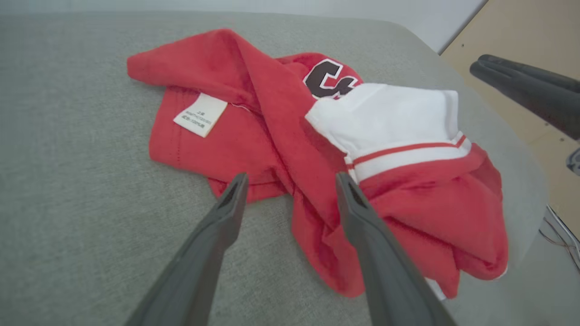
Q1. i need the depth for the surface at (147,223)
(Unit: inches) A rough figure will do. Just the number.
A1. 5

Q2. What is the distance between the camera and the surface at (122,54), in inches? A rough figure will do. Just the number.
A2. 8

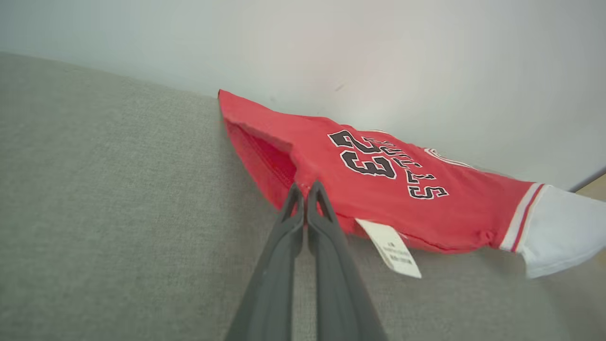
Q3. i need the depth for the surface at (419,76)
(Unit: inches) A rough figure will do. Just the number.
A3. 18

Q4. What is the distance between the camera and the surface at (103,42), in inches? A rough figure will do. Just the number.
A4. 13

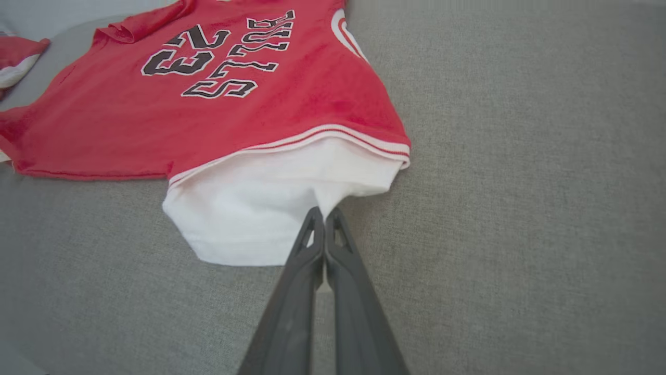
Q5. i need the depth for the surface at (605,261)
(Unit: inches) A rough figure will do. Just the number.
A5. 5

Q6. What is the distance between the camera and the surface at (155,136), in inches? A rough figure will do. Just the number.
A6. 8

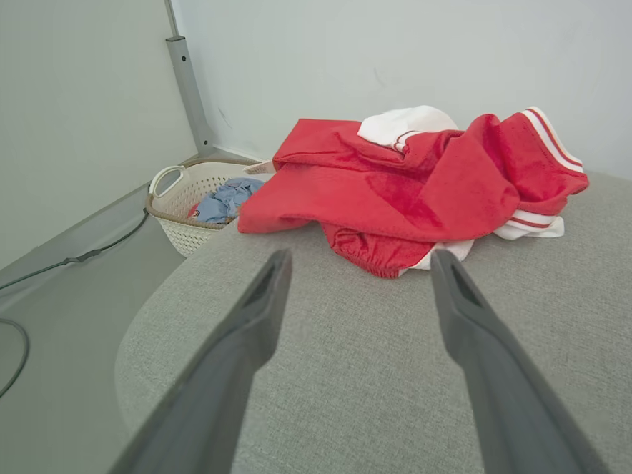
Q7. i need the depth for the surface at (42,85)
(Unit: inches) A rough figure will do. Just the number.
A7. 26

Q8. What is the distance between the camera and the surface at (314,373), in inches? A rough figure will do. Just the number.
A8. 10

